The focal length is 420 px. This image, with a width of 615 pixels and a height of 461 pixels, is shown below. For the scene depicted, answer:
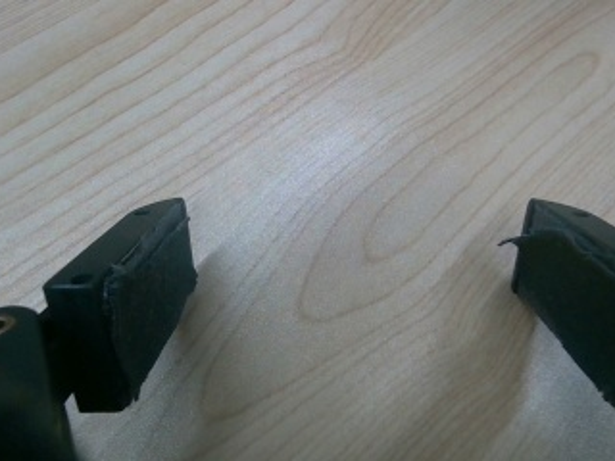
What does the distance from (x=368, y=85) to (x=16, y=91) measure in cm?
11.3

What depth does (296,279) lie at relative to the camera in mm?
113

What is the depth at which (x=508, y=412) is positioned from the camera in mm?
100

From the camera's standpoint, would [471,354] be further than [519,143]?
No

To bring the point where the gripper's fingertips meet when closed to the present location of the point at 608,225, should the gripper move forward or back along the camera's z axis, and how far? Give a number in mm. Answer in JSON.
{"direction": "back", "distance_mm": 33}

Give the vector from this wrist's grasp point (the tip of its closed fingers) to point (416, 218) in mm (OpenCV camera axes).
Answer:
(17, -6, 8)

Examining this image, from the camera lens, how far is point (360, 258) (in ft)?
0.378

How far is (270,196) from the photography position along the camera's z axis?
12.2cm

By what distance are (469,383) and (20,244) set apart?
0.413ft

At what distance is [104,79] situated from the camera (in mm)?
137

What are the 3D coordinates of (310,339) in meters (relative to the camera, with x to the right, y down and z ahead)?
(0.001, 0.028, 0.108)

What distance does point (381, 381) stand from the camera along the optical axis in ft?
0.339

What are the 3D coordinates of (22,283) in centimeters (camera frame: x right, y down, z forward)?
(-7.6, 1.4, 11.4)

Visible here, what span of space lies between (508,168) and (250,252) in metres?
0.081

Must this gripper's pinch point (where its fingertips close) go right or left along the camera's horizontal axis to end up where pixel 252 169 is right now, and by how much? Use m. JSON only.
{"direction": "left", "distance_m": 0.030}

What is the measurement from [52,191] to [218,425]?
8.1 cm

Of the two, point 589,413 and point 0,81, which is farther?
point 0,81

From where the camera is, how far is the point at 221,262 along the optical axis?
0.378ft

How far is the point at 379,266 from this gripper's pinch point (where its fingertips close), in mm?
10

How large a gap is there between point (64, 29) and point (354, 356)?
0.473 feet

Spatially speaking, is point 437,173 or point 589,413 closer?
point 589,413

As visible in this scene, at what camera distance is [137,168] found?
4.95 inches

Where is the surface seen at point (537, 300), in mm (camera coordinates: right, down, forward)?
(50, 15, 89)

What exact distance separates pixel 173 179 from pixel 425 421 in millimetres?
95

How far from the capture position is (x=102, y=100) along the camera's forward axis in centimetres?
13.4
